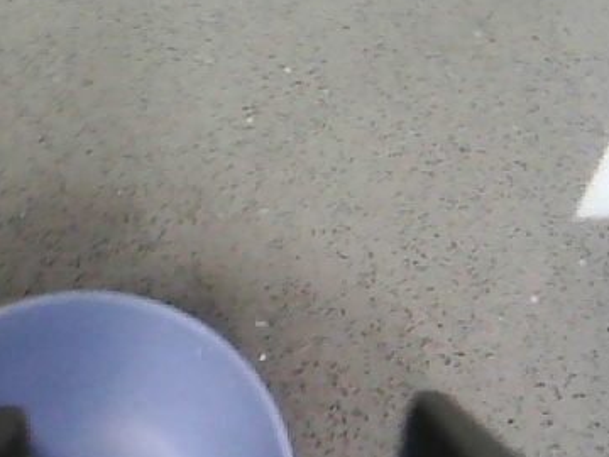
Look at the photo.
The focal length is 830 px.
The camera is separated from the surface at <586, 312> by 37.5 cm.
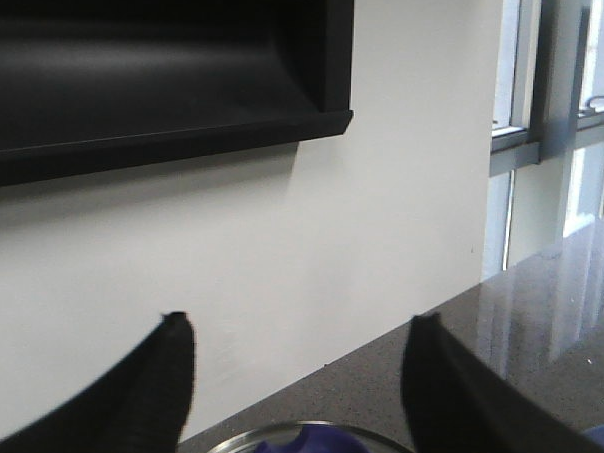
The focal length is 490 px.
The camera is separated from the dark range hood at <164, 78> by 35.7 cm.
